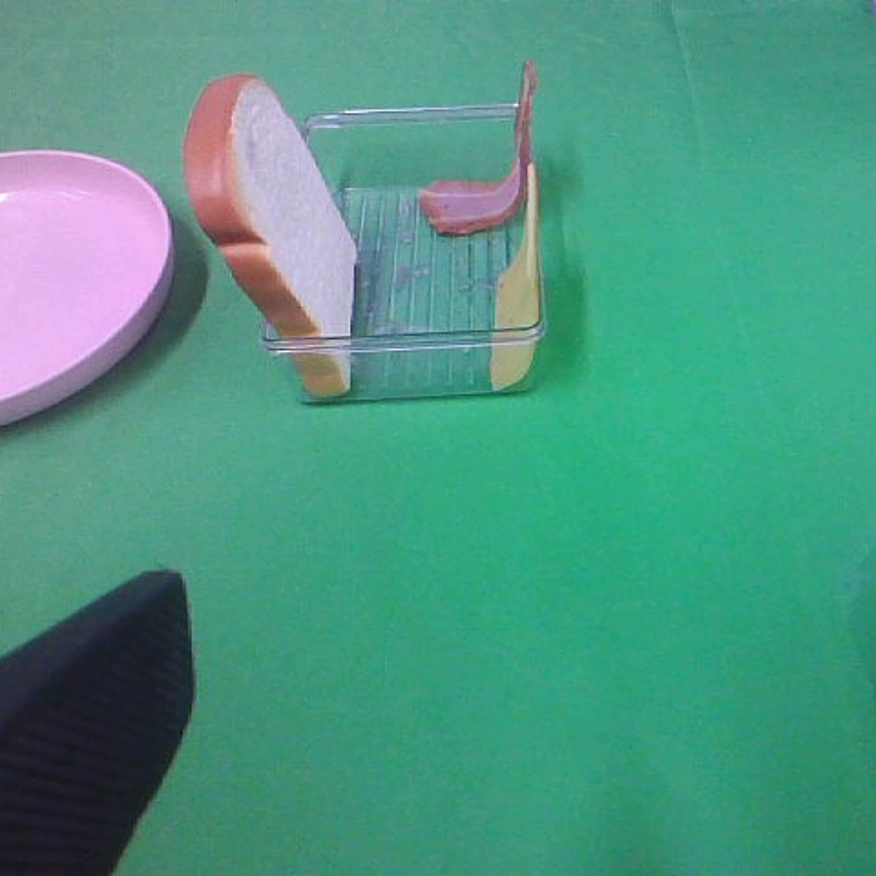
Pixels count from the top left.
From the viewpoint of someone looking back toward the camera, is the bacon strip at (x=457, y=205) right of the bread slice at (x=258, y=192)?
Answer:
No
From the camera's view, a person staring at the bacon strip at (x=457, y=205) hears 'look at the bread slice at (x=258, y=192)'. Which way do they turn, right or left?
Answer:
Left
